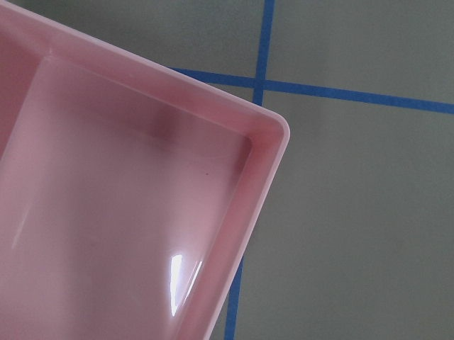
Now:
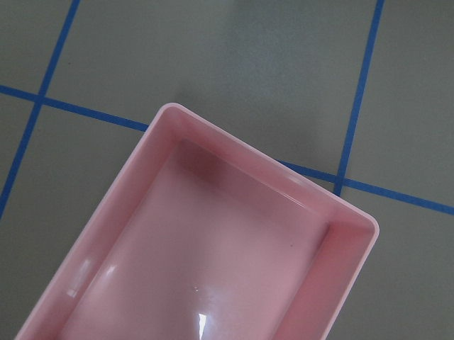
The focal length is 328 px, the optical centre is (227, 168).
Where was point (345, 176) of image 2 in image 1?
[266, 77]
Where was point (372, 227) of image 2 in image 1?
[282, 128]
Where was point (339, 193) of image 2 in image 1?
[260, 99]
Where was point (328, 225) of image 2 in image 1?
[249, 140]
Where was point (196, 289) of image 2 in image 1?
[98, 243]
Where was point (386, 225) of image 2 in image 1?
[323, 131]
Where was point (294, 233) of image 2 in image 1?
[209, 158]
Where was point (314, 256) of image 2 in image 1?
[237, 182]
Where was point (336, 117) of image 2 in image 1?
[246, 1]
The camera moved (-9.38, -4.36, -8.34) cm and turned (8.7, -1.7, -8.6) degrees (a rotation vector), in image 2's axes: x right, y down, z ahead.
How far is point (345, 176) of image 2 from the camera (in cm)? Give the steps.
Match in image 1: (266, 77)
Lens distortion: small
Without the rotation = (266, 77) rotated by (-8.7, 1.7, 8.6) degrees = (284, 136)
Shift in x = 284 - 345 = -61 px
Pixels from centre = 284 - 227 = 57 px
Depth = (focal length × move right - pixels from centre × move ahead) / shift = (328 × (-9.38) - 57 × (-8.34)) / (-61) = (-3076.64 - (-475.38)) / (-61) = -2601.26 / (-61) = 42.6 cm
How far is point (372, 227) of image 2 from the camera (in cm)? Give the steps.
Match in image 1: (282, 128)
Lens distortion: small
Without the rotation = (282, 128) rotated by (-8.7, 1.7, 8.6) degrees = (293, 187)
Shift in x = 293 - 372 = -79 px
Pixels from centre = 293 - 227 = 66 px
Depth = (focal length × move right - pixels from centre × move ahead) / shift = (328 × (-9.38) - 66 × (-8.34)) / (-79) = (-3076.64 - (-550.44)) / (-79) = -2526.2 / (-79) = 32.0 cm
